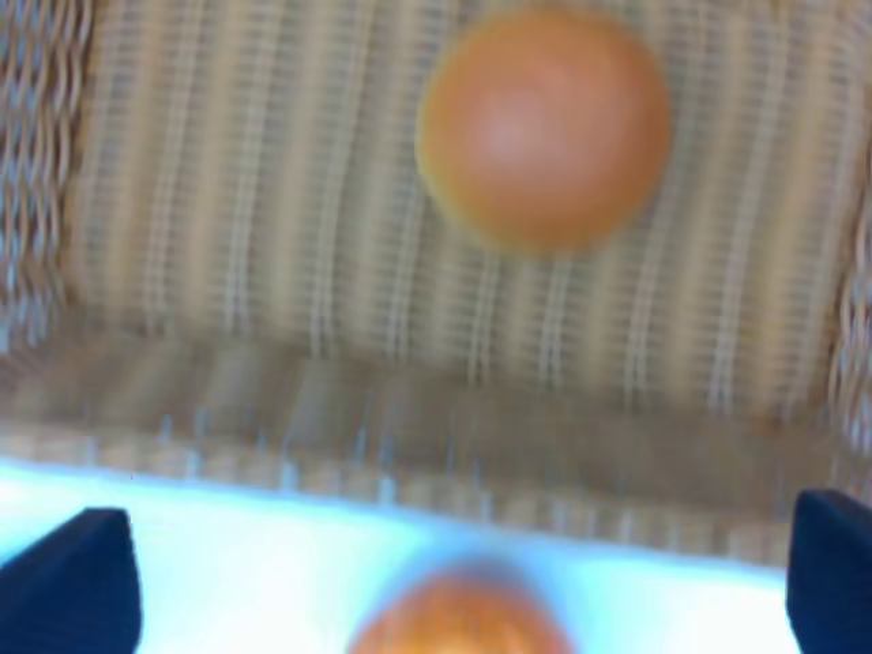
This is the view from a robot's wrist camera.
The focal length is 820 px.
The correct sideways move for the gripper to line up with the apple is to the right.
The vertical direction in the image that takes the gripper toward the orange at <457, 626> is down.
